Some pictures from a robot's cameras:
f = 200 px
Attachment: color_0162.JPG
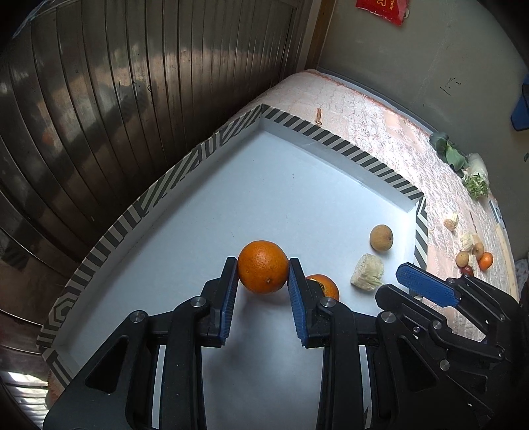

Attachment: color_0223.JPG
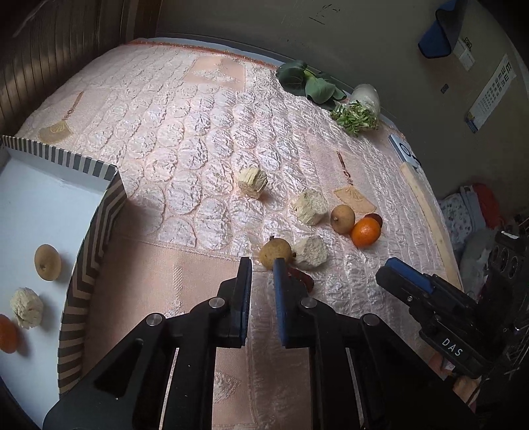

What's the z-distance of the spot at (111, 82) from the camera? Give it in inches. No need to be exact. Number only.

8

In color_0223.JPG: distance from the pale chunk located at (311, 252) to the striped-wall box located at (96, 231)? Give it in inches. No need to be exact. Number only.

6

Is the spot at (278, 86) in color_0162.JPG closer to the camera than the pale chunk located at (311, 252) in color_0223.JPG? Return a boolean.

False

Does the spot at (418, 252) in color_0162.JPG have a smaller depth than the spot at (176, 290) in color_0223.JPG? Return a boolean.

False

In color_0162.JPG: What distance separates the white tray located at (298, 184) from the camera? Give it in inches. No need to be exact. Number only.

8

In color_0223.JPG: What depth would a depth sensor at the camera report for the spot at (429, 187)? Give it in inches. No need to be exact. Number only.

15

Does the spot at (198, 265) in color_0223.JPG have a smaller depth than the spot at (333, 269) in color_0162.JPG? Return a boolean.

True

